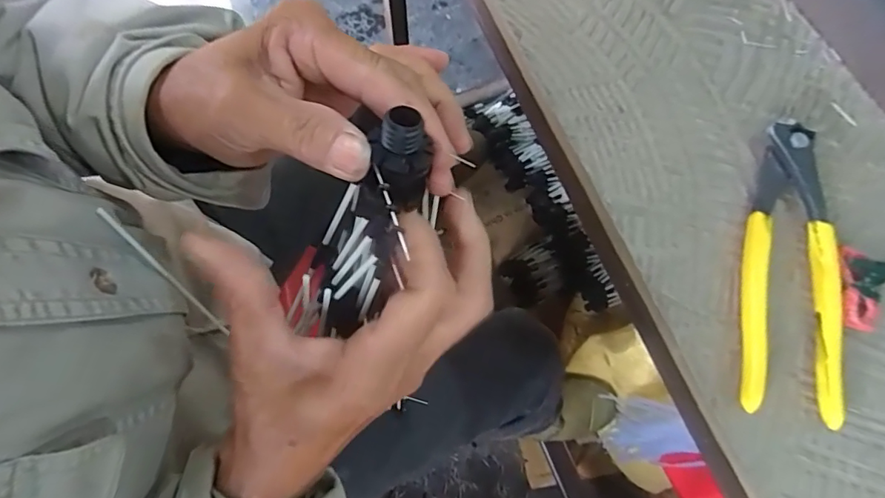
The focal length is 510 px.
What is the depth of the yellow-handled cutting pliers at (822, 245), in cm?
27.6
